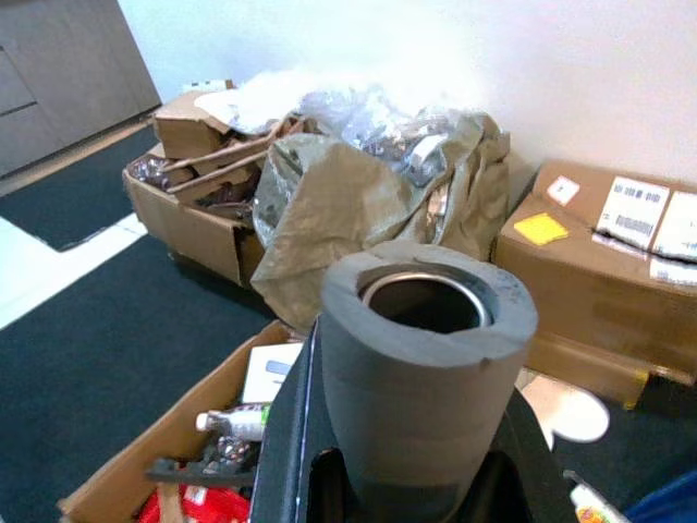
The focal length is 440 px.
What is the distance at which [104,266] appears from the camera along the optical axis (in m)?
1.467

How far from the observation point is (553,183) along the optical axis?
919 millimetres

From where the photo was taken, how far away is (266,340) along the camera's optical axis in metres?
0.877

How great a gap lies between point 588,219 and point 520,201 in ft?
0.665

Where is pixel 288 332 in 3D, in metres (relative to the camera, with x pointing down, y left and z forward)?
(0.156, 0.123, 0.889)

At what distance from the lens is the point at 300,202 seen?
72.6cm

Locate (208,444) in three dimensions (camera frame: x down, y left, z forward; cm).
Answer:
(34.7, 25.9, 81.0)

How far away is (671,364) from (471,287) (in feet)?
2.879

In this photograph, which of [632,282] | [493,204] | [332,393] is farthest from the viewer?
[493,204]

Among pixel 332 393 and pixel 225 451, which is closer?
pixel 332 393

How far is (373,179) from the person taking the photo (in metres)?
0.825

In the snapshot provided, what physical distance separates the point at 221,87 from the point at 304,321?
798mm

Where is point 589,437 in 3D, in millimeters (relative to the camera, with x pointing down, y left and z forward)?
(334, -439, 805)

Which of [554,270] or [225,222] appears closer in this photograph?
[554,270]

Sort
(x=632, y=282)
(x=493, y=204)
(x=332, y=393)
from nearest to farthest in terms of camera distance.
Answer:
(x=332, y=393) < (x=632, y=282) < (x=493, y=204)

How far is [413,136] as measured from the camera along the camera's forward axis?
0.906 m

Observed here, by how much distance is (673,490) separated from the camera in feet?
2.269

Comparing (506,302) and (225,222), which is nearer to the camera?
(506,302)

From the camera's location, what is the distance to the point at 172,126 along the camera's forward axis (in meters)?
1.057

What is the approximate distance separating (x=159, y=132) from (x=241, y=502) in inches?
33.11

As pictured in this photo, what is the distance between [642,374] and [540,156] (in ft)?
1.578

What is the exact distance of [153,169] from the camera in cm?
123.2

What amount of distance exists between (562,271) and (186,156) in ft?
2.874
